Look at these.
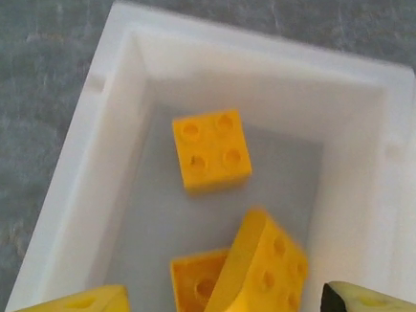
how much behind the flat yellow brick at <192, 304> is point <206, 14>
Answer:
0.068 meters.
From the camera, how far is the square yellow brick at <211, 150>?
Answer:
0.171 meters.
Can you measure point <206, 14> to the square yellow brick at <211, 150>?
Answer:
0.108 meters.
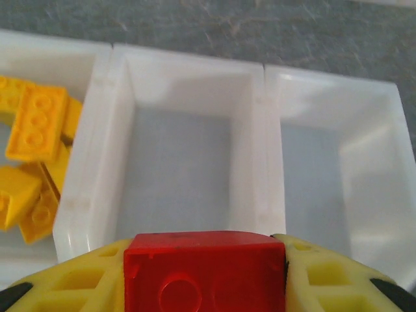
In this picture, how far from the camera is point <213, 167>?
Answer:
0.253 meters.
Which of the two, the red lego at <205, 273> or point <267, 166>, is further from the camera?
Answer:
Point <267, 166>.
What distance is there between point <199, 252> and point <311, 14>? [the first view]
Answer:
0.161 meters.
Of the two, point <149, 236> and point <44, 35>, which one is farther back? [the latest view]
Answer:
Point <44, 35>.
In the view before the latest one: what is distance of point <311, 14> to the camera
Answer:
0.237 meters.
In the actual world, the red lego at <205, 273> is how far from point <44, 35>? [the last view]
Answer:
0.328 meters.
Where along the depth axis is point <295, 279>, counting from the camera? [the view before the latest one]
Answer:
0.160 meters.
